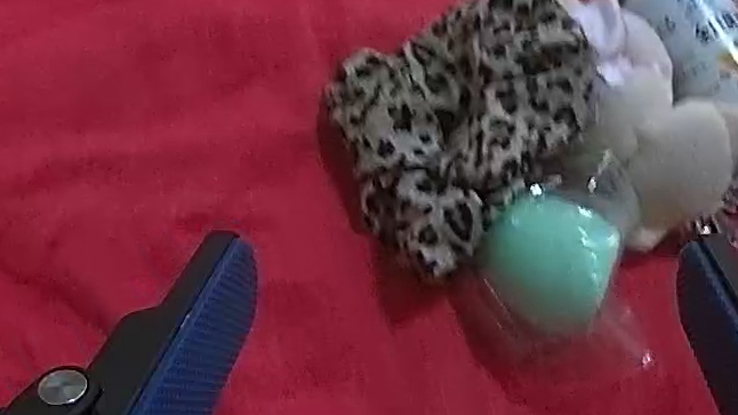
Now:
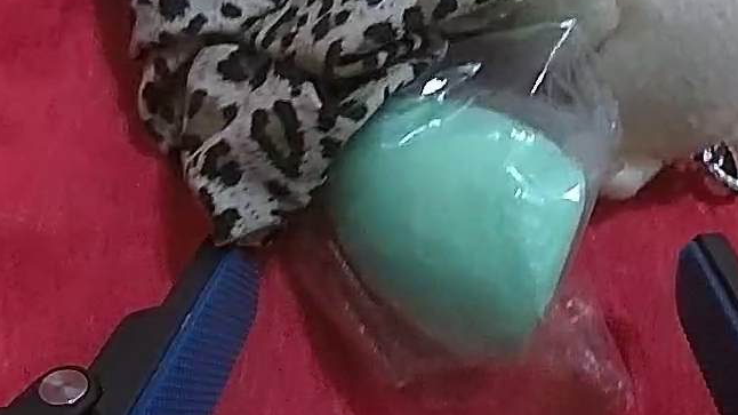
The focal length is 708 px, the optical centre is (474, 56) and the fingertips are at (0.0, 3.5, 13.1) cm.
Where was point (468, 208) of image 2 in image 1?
[558, 252]
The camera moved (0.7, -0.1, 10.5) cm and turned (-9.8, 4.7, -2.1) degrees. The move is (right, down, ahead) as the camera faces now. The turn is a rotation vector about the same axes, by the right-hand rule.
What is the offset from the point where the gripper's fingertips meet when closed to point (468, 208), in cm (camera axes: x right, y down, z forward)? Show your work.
In image 1: (558, 252)
Lens distortion: too large to triangulate
Depth by eye ≈ 10.7 cm
Right of the camera = (x - centre x) · depth / focal length = (468 - 474) · 10.7 / 708 = -0.1 cm
Down from the camera = (y - centre y) · depth / focal length = (208 - 56) · 10.7 / 708 = 2.3 cm
From the fingertips = (right, down, depth) - fingertips = (-0.1, 2.3, 10.7) - (0.0, 3.5, 13.1) = (-0.1, -1.2, -2.4) cm
Between the fingers? maybe
